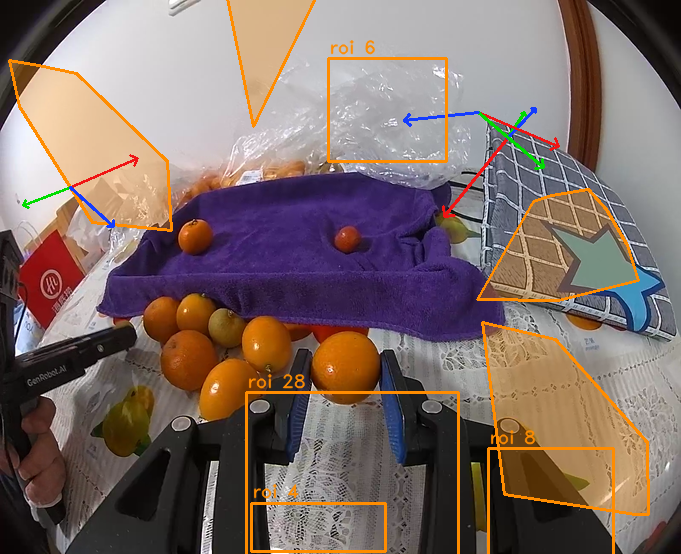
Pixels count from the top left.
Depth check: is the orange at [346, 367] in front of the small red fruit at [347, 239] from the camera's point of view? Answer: Yes
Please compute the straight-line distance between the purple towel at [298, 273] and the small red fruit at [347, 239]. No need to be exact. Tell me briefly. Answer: Straight line: 7 cm.
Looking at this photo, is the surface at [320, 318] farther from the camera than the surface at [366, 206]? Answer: No
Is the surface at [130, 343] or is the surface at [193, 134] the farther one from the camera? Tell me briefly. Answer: The surface at [193, 134], by depth.
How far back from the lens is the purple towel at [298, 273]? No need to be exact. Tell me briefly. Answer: Depth: 17 cm.
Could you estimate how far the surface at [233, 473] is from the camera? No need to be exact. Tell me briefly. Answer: 5 cm.
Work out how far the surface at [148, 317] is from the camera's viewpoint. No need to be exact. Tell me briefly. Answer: 17 cm, roughly.
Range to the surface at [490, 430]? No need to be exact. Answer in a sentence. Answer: That's 7 cm.
